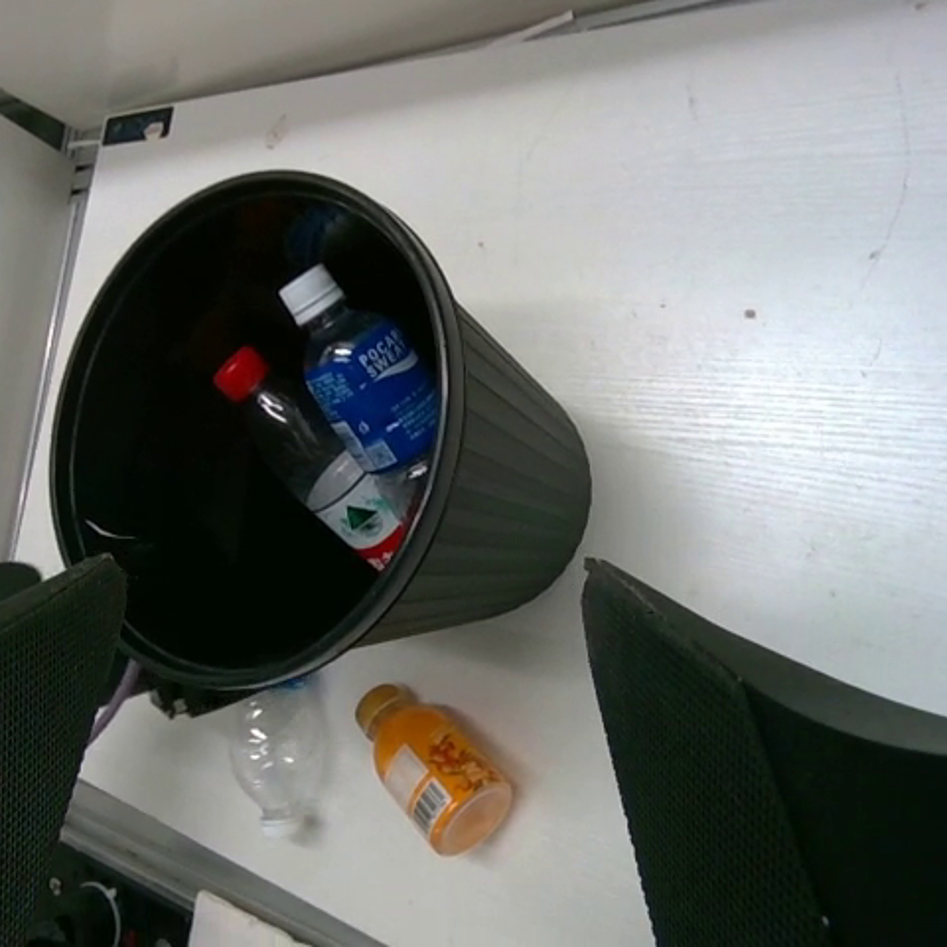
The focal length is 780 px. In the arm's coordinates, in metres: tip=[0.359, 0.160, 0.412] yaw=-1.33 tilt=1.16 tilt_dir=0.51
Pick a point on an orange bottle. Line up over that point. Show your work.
Orange bottle: at (429, 764)
Where the gripper would land: (708, 617)
Error right in the picture ≈ -0.164 m
Error up in the picture ≈ -0.094 m
Picture right, in the arm's axes = (cos(yaw), sin(yaw)) = (cos(-1.33), sin(-1.33)) = (0.238, -0.971)
Picture up, in the arm's axes = (-sin(yaw), cos(yaw)) = (0.971, 0.238)
Move = error right × picture right + error up × picture up = -0.164 × (0.238, -0.971) + (-0.094) × (0.971, 0.238) = (-0.130, 0.137) m
Target = tip + move = (0.359, 0.160) + (-0.130, 0.137) = (0.229, 0.297) m
Distance to move = √((-0.130)² + 0.137²) = 0.189 m
Already lined up (within 0.02 m)? 0.189 ≥ 0.02, so no
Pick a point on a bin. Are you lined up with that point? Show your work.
Bin: at (249, 596)
Where the gripper would land: (708, 617)
Error right in the picture ≈ -0.229 m
Error up in the picture ≈ 0.010 m
Picture right, in the arm's axes = (cos(yaw), sin(yaw)) = (cos(-1.33), sin(-1.33)) = (0.238, -0.971)
Picture up, in the arm's axes = (-sin(yaw), cos(yaw)) = (0.971, 0.238)
Move = error right × picture right + error up × picture up = -0.229 × (0.238, -0.971) + 0.010 × (0.971, 0.238) = (-0.045, 0.225) m
Target = tip + move = (0.359, 0.160) + (-0.045, 0.225) = (0.314, 0.385) m
Distance to move = √((-0.045)² + 0.225²) = 0.229 m
Lined up (within 0.02 m)? 0.229 ≥ 0.02, so no
